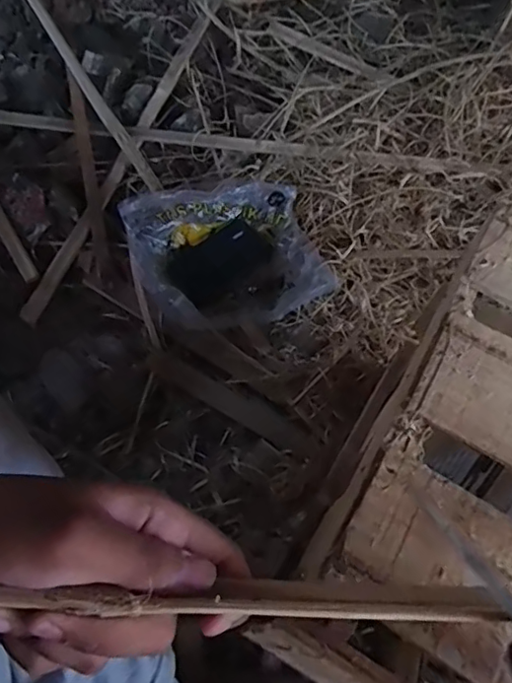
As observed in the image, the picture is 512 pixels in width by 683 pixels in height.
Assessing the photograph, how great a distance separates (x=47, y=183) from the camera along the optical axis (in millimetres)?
869

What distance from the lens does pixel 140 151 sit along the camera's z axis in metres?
0.91

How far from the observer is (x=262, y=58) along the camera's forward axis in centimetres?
103.2

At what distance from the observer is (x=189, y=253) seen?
82.6 cm

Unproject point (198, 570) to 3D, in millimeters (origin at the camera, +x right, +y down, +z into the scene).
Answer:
(-25, 101, 243)

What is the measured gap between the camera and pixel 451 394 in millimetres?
361

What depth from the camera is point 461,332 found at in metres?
0.39

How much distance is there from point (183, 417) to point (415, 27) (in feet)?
2.91

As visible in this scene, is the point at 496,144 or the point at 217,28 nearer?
the point at 496,144

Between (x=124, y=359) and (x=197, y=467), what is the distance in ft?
0.63

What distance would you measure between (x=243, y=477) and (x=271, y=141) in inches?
21.61

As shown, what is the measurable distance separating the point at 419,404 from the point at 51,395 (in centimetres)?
53.2

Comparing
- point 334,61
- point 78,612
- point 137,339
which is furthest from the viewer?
point 334,61

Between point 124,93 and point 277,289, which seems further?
point 124,93

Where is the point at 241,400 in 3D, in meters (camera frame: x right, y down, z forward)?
(-0.020, 0.081, 0.753)

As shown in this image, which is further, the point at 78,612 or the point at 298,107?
the point at 298,107

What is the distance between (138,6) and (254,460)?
92.3 cm

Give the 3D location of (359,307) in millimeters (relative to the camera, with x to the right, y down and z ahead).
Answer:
(149, -50, 792)

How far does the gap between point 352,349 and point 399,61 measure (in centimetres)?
59.6

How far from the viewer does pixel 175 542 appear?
0.823ft

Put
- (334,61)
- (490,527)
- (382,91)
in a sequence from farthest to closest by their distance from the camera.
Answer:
(334,61) > (382,91) > (490,527)

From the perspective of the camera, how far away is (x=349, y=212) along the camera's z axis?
2.800 feet

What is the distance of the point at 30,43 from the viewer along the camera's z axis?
3.384 ft
